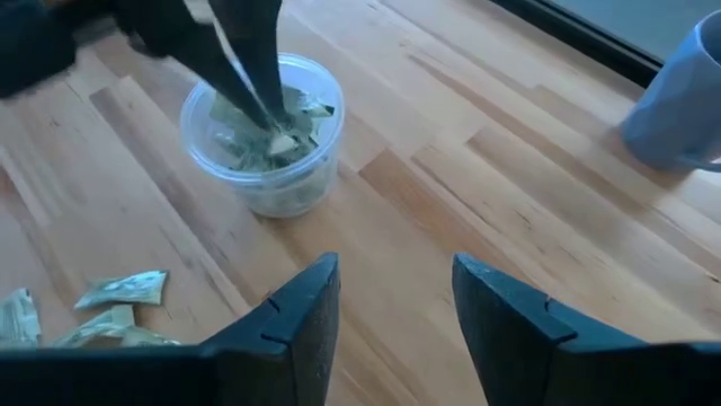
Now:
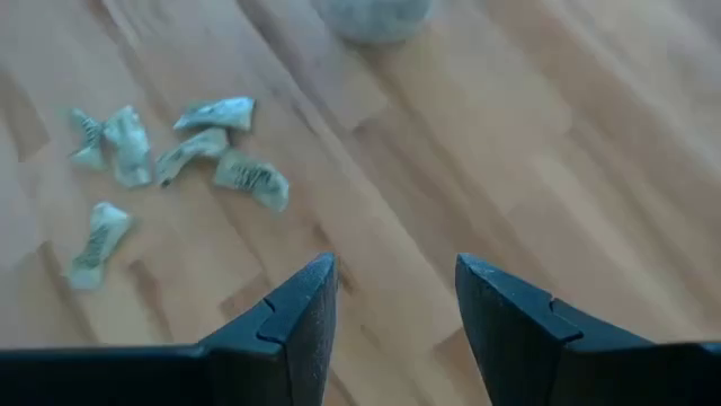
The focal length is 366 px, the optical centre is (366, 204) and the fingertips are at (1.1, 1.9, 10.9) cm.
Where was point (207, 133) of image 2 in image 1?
[112, 312]
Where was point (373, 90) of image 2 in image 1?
[282, 257]
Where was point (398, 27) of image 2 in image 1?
[302, 204]
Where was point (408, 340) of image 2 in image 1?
out of view
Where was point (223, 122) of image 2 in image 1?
[131, 298]
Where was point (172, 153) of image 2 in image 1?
[68, 338]
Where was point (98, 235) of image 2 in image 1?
out of view
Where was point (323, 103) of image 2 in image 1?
[236, 271]
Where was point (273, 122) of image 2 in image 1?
[184, 292]
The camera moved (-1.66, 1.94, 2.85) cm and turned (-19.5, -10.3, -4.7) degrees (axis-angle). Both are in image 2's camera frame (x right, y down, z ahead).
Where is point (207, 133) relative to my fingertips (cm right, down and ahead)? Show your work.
Match in image 1: (112, 312)
Lens distortion: small
Without the rotation = (112, 312) rotated by (19.5, 10.3, 4.7) degrees = (203, 164)
Shift in y = 164 - 133 = 31 px
Pixels from centre = 164 - 204 = -40 px
Depth = (focal length · move down - pixels from centre · move ahead) / shift = (366 · 1.94 - (-40) · 2.85) / 31 = (710.04 - (-114)) / 31 = 824.04 / 31 = 26.6 cm
Right of the camera = (x - centre x) · depth / focal length = (207 - 366) · 26.6 / 366 = -11.6 cm
Down from the camera = (y - centre y) · depth / focal length = (133 - 204) · 26.6 / 366 = -5.2 cm
From the fingertips = (right, down, depth) - fingertips = (-11.6, -5.2, 26.6) - (1.1, 1.9, 10.9) = (-12.7, -7.1, 15.7) cm
Between the fingers? no
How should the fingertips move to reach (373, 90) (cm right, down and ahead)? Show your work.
Match in image 1: (282, 257)
Lens distortion: small
Without the rotation = (282, 257) rotated by (19.5, 10.3, 4.7) degrees = (350, 127)
Shift in y = 127 - 90 = 37 px
Pixels from centre = 127 - 204 = -77 px
Depth = (focal length · move down - pixels from centre · move ahead) / shift = (366 · 1.94 - (-77) · 2.85) / 37 = (710.04 - (-219.45)) / 37 = 929.49 / 37 = 25.1 cm
Right of the camera = (x - centre x) · depth / focal length = (373 - 366) · 25.1 / 366 = 0.5 cm
Down from the camera = (y - centre y) · depth / focal length = (90 - 204) · 25.1 / 366 = -7.8 cm
From the fingertips = (right, down, depth) - fingertips = (0.5, -7.8, 25.1) - (1.1, 1.9, 10.9) = (-0.6, -9.7, 14.2) cm
Between the fingers? no
